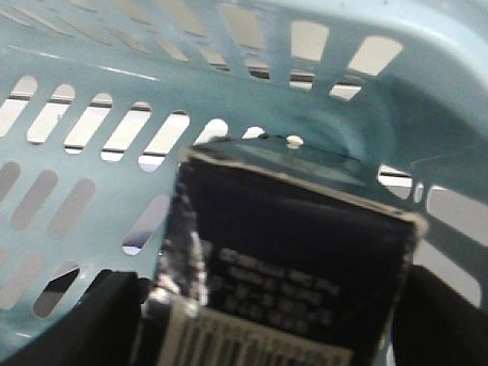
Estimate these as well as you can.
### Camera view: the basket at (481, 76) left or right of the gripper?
Right

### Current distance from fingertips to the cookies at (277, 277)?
3.6 centimeters

